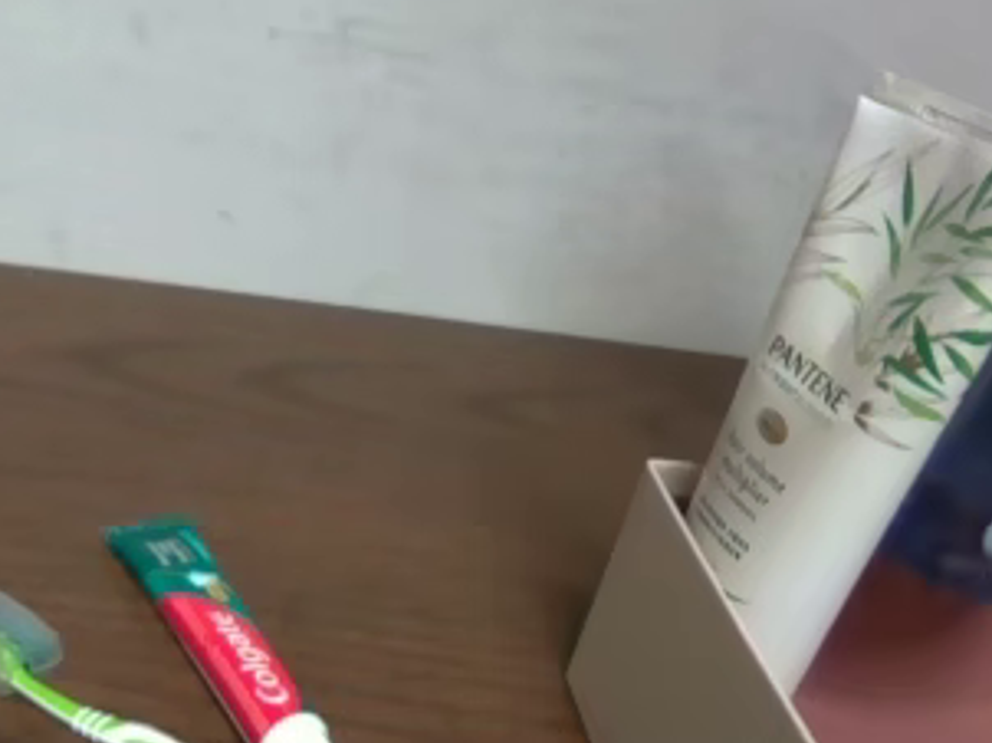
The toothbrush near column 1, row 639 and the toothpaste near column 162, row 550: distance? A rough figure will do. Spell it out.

seven centimetres

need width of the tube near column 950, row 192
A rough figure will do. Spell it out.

five centimetres

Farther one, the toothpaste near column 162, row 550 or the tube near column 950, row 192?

the toothpaste

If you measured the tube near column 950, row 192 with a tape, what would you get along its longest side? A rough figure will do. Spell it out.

thirteen centimetres

